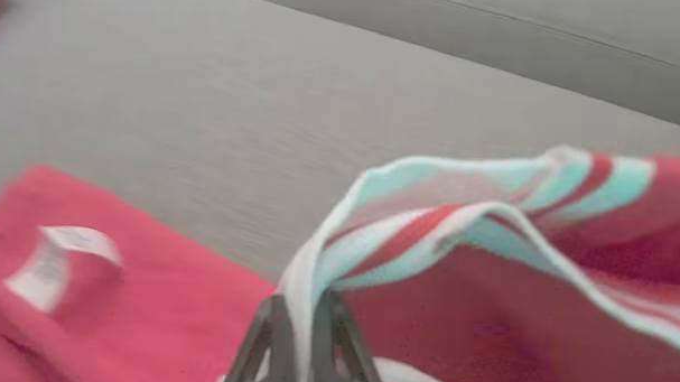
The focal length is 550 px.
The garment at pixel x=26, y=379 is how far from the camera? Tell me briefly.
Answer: About 213mm.
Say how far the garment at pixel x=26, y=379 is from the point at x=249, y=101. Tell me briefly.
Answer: I get 218mm.
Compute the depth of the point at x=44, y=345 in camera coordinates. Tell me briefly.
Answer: About 208mm.
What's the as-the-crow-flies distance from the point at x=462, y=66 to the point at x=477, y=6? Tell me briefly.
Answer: Roughly 181mm in a straight line.
